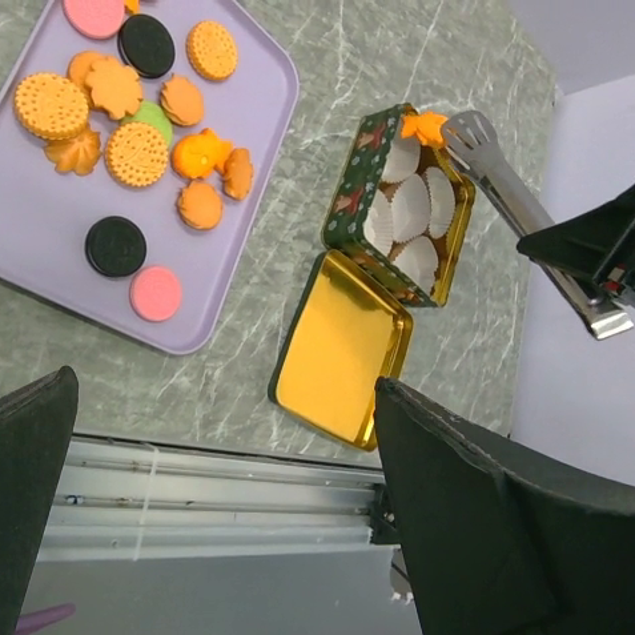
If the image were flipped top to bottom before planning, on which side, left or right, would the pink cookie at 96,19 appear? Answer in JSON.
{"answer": "left"}
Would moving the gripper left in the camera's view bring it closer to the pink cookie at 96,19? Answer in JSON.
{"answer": "yes"}
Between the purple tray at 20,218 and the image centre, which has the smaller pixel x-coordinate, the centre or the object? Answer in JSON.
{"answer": "the object"}
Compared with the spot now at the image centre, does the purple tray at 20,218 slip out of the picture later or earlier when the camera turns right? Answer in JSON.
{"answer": "earlier"}
